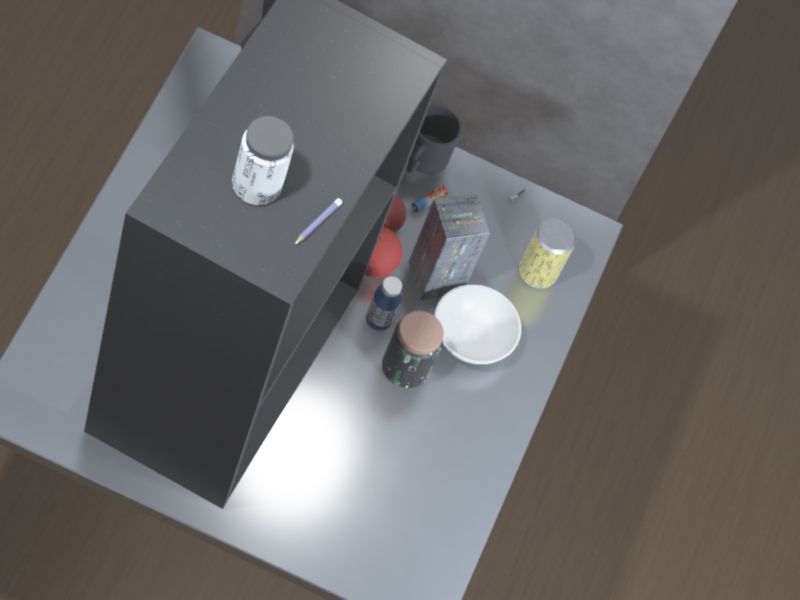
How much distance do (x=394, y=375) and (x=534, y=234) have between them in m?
0.332

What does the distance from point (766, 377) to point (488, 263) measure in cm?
115.9

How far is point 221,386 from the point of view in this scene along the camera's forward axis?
3166 millimetres

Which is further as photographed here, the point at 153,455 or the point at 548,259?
the point at 548,259

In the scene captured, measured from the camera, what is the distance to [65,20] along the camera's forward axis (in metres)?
4.813

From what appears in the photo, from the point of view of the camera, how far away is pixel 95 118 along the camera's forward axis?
471.0cm

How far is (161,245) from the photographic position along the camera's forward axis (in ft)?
9.677

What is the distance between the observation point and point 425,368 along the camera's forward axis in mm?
3575

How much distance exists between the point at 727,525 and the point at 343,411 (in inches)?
48.87

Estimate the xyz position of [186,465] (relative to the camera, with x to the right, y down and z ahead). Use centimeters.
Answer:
(-31.7, 24.6, 340.6)

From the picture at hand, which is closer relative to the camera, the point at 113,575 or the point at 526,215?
the point at 526,215

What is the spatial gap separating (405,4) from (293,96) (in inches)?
43.42

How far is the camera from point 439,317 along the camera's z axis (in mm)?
3671

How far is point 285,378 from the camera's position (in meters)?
3.577

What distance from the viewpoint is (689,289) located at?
15.750 ft

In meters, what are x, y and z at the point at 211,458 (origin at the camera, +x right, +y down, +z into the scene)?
(-0.276, 0.232, 3.350)

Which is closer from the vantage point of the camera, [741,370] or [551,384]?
[551,384]

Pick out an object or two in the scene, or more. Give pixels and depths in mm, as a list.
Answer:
- jar [263, 160]: 2885 mm
- bottle [384, 304]: 3600 mm
